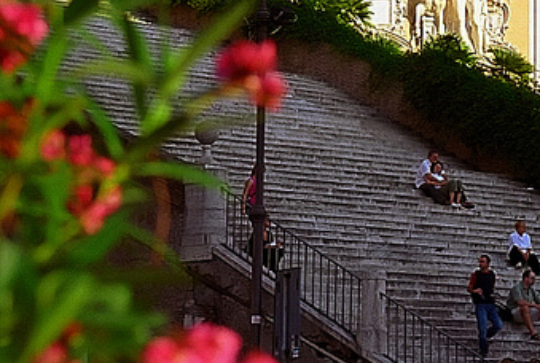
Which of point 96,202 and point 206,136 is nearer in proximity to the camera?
point 96,202

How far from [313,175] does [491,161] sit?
6522 mm

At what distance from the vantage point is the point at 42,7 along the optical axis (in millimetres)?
3189

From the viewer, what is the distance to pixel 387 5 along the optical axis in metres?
64.7

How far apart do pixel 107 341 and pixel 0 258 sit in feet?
0.88

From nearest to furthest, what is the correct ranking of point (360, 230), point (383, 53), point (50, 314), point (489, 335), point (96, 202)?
point (50, 314), point (96, 202), point (489, 335), point (360, 230), point (383, 53)

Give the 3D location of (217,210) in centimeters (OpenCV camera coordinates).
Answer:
(-67, 37, 2256)

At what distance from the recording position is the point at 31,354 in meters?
2.58

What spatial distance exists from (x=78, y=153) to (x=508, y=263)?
2289 centimetres

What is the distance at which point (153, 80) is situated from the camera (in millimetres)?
2965

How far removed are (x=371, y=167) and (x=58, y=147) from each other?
27535 mm

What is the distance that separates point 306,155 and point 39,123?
2724 centimetres

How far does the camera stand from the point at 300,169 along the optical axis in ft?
95.3

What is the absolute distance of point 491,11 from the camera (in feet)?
172

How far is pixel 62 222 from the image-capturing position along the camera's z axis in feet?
9.64

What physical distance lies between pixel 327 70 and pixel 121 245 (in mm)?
19022

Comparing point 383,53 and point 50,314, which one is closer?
point 50,314

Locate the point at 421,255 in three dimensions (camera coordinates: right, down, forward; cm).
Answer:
(219, 107, 2555)

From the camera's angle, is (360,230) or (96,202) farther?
(360,230)

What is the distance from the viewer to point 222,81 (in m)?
3.13

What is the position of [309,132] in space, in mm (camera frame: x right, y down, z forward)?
(729, -891, 32403)

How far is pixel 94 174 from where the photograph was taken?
120 inches

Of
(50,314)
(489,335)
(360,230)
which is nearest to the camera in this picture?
(50,314)
